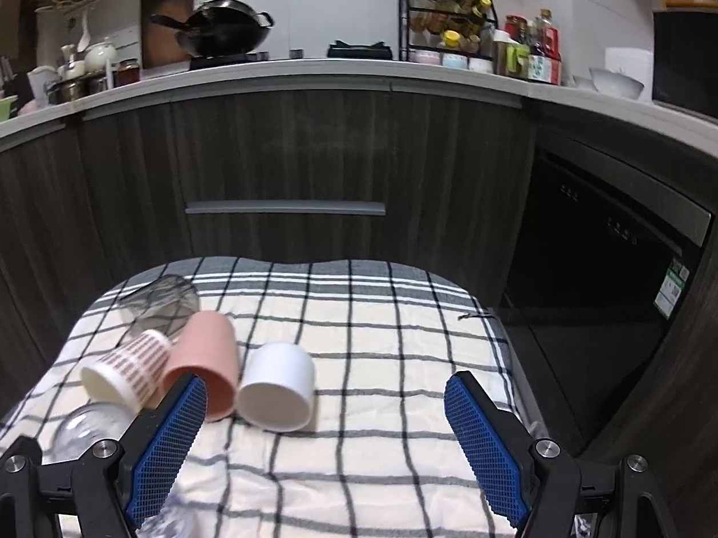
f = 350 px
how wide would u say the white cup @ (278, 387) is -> 6.3 centimetres
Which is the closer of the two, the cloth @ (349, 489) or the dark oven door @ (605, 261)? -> the cloth
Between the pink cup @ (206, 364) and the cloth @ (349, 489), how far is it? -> 16.2 centimetres
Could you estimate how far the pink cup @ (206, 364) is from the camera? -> 28.8 centimetres
